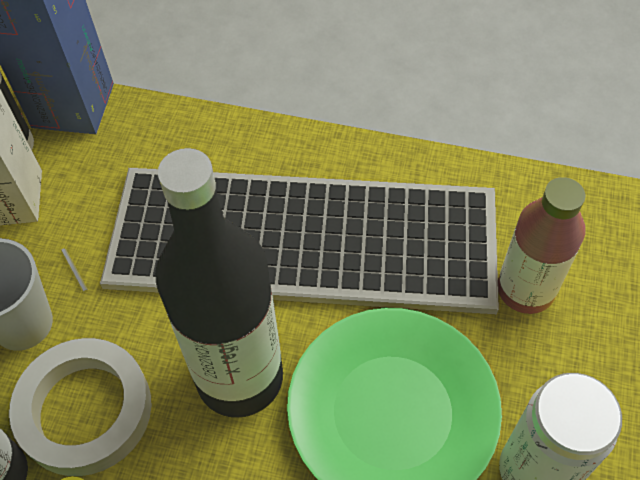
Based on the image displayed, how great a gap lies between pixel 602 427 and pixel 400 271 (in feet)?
0.82

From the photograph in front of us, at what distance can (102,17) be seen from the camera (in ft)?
6.36

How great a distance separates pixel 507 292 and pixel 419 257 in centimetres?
8.5

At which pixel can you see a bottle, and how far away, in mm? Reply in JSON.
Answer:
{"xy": [543, 247], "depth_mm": 658}

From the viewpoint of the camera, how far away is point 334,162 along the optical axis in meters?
0.84

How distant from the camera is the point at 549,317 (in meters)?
0.75

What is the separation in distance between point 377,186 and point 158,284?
310mm

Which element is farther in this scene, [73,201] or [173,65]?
[173,65]

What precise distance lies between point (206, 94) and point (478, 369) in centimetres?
124.5

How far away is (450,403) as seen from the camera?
70.3cm

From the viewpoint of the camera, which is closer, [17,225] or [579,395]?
[579,395]

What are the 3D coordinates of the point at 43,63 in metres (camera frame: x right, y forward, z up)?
(-0.257, 0.778, 0.164)

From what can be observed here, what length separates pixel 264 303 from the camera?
57.3cm

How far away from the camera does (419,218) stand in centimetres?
78.4

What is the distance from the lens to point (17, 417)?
683mm

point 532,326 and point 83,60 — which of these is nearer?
point 532,326

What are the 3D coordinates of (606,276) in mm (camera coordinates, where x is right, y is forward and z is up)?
(262, 767, -33)

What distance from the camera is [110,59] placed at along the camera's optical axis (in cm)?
186.9
